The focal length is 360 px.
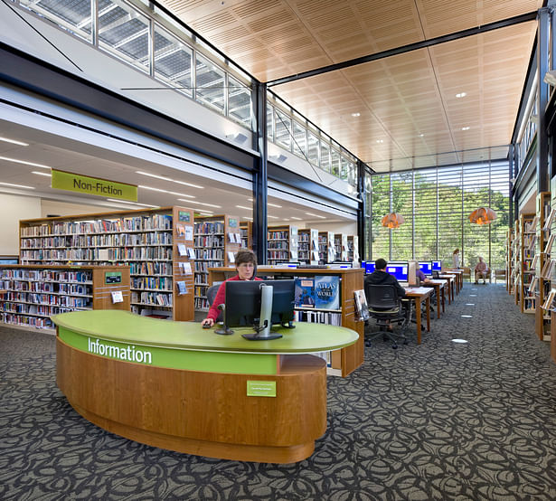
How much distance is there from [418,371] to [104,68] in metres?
6.75

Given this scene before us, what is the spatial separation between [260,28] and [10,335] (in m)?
7.55

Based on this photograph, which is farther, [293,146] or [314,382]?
[293,146]

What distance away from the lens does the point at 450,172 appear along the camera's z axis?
1762cm

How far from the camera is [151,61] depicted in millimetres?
7203

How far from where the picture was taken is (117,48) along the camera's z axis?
6.62 meters

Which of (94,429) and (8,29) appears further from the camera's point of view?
(8,29)

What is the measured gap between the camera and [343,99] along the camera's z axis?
1070 centimetres

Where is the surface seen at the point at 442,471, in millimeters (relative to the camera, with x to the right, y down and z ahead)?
(1066, 1433, 2361)

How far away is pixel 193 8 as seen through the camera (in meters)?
6.69

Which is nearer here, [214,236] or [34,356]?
[34,356]

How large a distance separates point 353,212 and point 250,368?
16.2m

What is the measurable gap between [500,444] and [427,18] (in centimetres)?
723

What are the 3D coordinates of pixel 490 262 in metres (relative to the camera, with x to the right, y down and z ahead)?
(10.11, 0.58, 17.34)

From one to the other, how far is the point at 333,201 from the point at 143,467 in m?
13.6

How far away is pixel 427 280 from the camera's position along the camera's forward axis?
7.92m

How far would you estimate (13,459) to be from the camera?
2.54 meters

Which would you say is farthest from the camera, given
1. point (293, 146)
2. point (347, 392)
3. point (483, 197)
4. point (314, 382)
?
point (483, 197)

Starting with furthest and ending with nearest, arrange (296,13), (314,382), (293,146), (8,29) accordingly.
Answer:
(293,146) → (296,13) → (8,29) → (314,382)

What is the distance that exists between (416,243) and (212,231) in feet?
41.9

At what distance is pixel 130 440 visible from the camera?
2.77m

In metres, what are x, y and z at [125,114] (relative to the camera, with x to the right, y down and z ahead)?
(-2.62, -2.33, 6.25)

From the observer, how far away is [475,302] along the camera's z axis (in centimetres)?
1065
